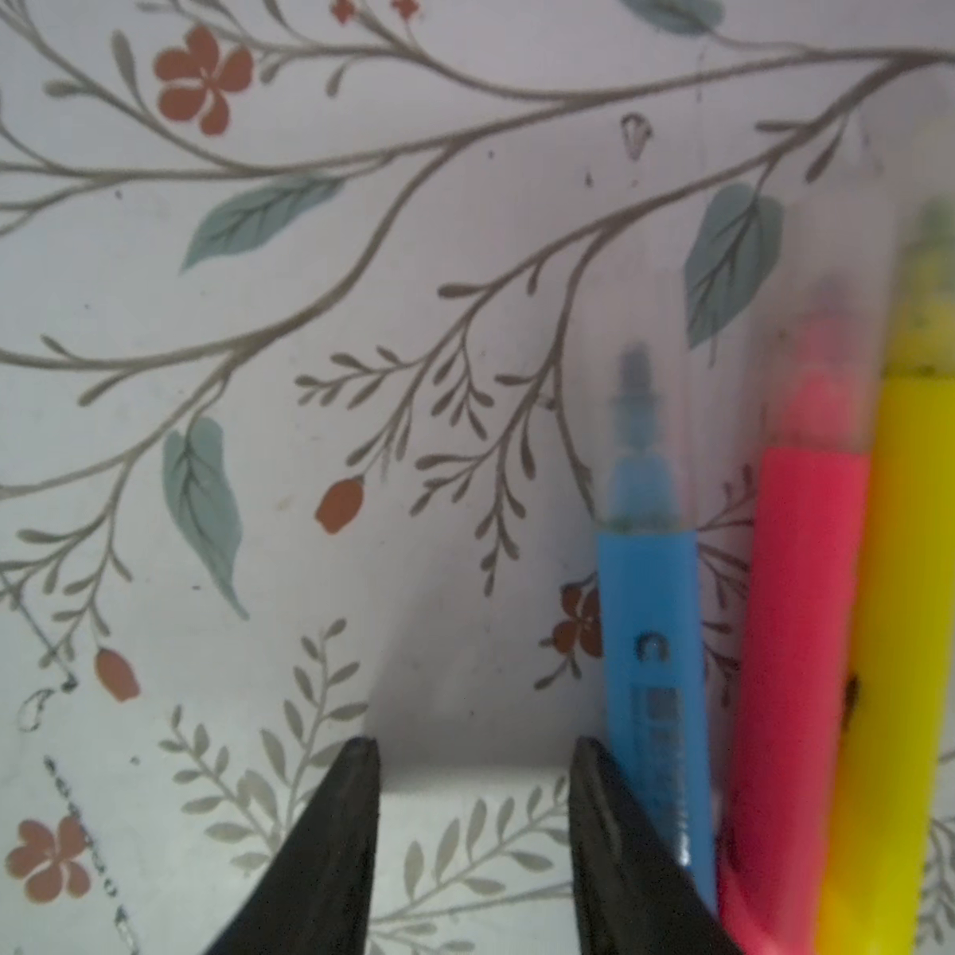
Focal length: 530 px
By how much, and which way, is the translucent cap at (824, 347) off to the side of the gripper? 5.6 centimeters right, roughly.
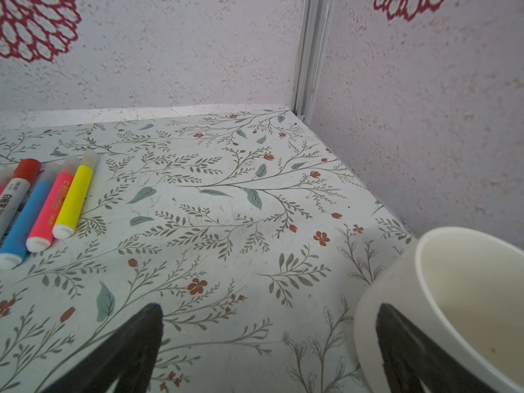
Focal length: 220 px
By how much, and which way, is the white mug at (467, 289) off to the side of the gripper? 13.1 centimeters right, roughly.
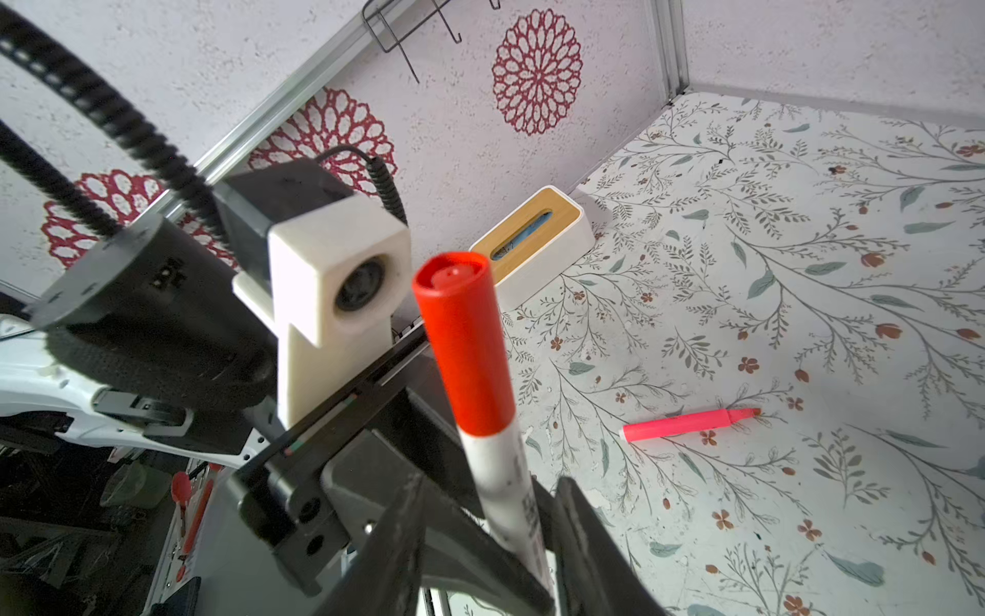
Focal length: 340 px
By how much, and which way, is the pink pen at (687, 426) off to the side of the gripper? 19.1 centimeters right, roughly.
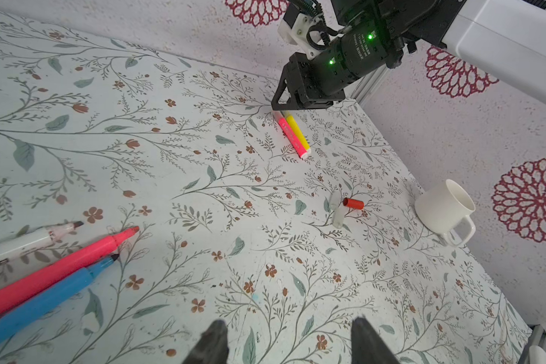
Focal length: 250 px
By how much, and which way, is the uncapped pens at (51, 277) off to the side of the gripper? 19.2 centimeters left, roughly.
